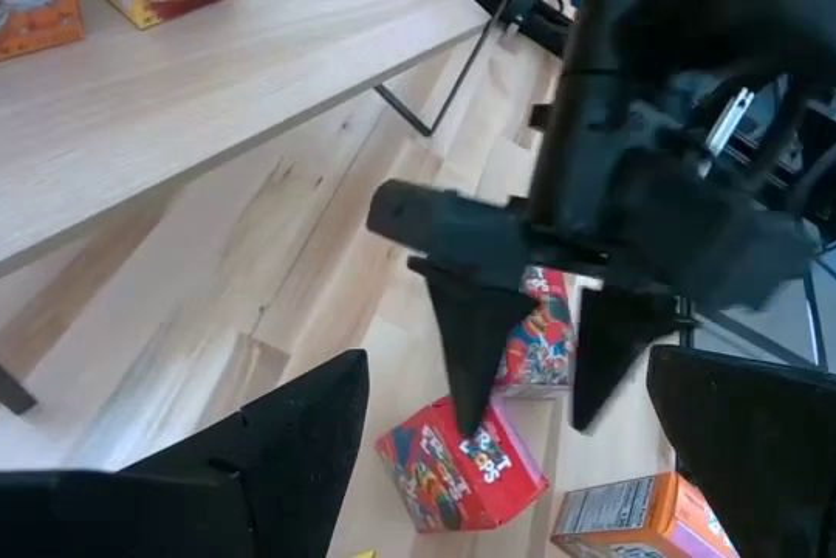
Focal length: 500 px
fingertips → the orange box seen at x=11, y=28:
270 mm.
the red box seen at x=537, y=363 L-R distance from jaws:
Right: 52 mm.
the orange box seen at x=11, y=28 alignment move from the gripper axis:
Left: 209 mm / up: 86 mm.
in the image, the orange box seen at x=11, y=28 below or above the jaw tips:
Above.
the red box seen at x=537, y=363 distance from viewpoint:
414 mm.
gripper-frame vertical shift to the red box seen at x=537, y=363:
Down: 147 mm.
